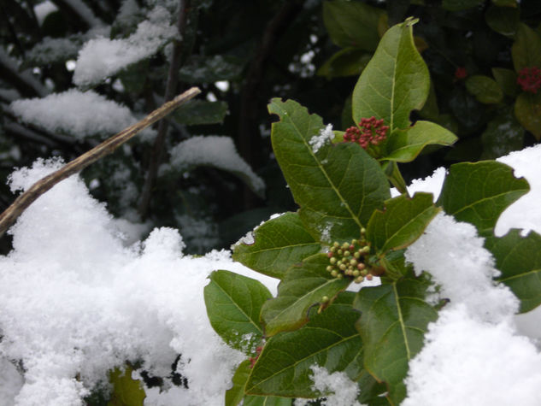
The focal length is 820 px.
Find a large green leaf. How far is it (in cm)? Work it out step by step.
Location: (326, 175)
Edges: (272, 102), (362, 225)
Size in pixels = √((362 - 272)² + (225 - 102)²) = 152 px
Physical size ≈ 7.1 cm
Depth = focal length · physical size / size in pixels = 820 · 7.1 / 152 = 38.3 cm
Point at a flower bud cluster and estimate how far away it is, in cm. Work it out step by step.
Location: (349, 261)
Edges: (327, 253), (369, 267)
Size in pixels = √((369 - 327)² + (267 - 253)²) = 44 px
Physical size ≈ 2.0 cm
Depth = focal length · physical size / size in pixels = 820 · 2.0 / 44 = 37.3 cm
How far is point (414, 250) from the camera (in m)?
0.38
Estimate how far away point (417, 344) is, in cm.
35.2
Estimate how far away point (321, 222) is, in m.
0.39
